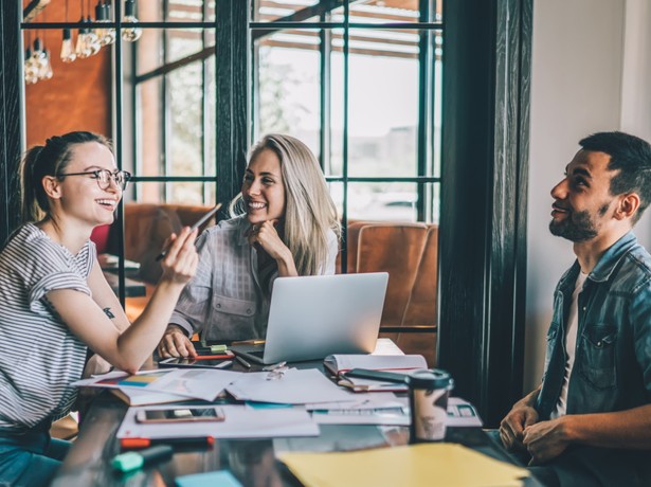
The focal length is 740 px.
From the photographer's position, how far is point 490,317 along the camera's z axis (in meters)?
2.49

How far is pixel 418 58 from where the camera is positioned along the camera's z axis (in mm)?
2873

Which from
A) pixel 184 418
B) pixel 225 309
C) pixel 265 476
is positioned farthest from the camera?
pixel 225 309

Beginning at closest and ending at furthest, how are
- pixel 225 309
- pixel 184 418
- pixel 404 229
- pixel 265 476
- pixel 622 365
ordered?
pixel 265 476 < pixel 184 418 < pixel 622 365 < pixel 225 309 < pixel 404 229

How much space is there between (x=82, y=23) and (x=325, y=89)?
2.90 feet

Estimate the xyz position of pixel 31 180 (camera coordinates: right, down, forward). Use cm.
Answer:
(-78, -17, 196)

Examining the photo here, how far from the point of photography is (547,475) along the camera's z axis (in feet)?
5.38

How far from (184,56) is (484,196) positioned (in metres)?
5.82

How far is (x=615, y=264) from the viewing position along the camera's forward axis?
174 cm

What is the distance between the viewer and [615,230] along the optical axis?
183cm

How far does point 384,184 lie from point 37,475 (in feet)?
5.48

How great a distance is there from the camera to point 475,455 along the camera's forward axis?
121cm

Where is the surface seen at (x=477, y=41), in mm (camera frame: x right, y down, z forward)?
(520, -688, 2525)

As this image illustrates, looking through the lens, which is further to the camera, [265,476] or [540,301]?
[540,301]

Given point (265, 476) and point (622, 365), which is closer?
point (265, 476)

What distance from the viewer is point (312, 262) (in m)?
2.43

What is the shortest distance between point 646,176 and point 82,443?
4.71 ft

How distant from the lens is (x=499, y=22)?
2.42m

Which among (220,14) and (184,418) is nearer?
(184,418)

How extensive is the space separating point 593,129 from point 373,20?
33.5 inches

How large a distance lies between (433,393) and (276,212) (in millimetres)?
1253

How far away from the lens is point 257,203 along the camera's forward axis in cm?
237

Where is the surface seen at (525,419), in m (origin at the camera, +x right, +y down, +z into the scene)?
(0.52, 0.46, 1.93)
